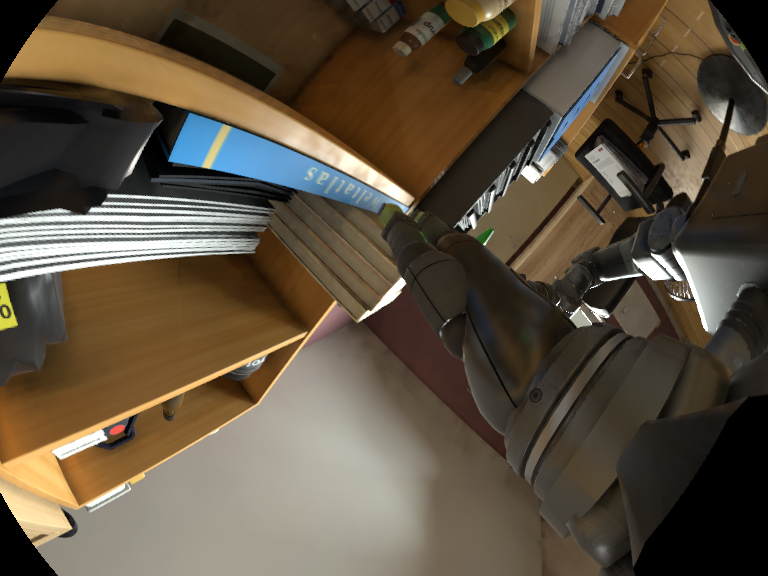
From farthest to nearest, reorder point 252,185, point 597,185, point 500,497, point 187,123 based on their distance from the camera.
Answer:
point 500,497
point 597,185
point 252,185
point 187,123

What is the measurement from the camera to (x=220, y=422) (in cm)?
48.0

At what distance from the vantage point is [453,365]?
2.980m

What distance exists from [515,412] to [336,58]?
2.011 ft

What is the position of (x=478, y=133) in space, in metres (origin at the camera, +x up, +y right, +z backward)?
(0.237, 0.145, -0.336)

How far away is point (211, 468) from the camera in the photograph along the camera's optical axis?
979 mm

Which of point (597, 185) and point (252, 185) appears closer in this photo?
point (252, 185)

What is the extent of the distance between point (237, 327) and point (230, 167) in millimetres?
323

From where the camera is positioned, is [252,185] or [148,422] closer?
[252,185]

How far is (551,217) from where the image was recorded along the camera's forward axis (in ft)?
7.726

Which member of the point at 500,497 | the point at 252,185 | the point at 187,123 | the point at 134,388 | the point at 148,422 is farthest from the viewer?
the point at 500,497

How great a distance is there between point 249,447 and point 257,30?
1831 mm

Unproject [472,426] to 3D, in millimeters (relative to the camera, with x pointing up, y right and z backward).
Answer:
(-1821, 1164, -2983)

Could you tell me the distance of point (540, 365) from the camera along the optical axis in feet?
0.207

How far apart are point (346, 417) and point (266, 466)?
85.3 centimetres

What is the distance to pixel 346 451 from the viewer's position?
5.569ft

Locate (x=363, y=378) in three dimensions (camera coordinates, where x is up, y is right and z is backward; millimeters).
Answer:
(-904, -205, -2507)

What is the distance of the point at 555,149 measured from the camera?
76.3 centimetres

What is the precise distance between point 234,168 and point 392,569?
2.132 metres

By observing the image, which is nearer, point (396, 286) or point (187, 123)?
point (187, 123)

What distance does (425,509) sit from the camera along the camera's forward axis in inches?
63.08

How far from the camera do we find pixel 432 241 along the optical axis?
15.1cm

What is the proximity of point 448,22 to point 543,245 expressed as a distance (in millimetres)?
2139
